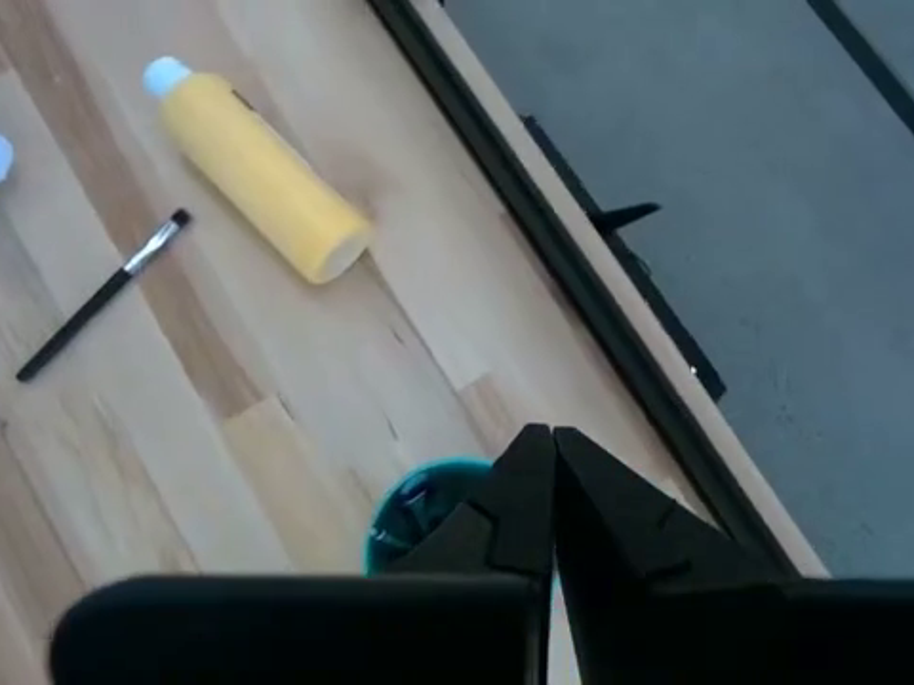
To hide the yellow-orange bottle seen at (296, 210), which half of the photo should you cover, the left or right?
A. right B. left
Answer: B
Turned upside down by a half turn, would the image show the yellow-orange bottle seen at (296, 210) in its right half?
A. yes B. no
Answer: A
